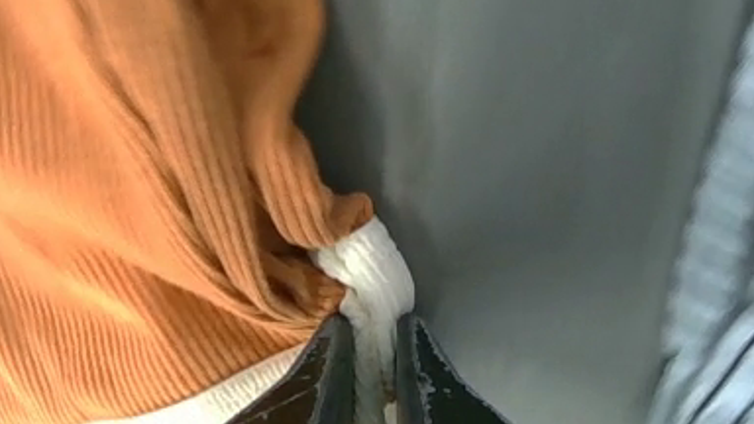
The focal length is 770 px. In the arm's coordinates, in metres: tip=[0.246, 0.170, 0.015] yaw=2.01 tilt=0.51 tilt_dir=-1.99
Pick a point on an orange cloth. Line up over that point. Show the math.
Orange cloth: pixel (46, 2)
Going straight down, the gripper lands at: (377, 330)
Gap right in the picture: about -0.055 m
Gap up in the picture: about 0.060 m
Picture right, in the arm's axes = (cos(yaw), sin(yaw)) = (cos(2.01), sin(2.01)) = (-0.425, 0.905)
Picture up, in the arm's axes = (-sin(yaw), cos(yaw)) = (-0.905, -0.425)
Move = gap right * picture right + gap up * picture up = -0.055 * (-0.425, 0.905) + 0.060 * (-0.905, -0.425) = (-0.031, -0.075) m
Goal = tip + move = (0.246, 0.170) + (-0.031, -0.075) = (0.215, 0.095) m
Distance to move = sqrt((-0.031)^2 + (-0.075)^2) = 0.081 m
Lined up before moving (within 0.02 m)? 0.081 >= 0.02, so no
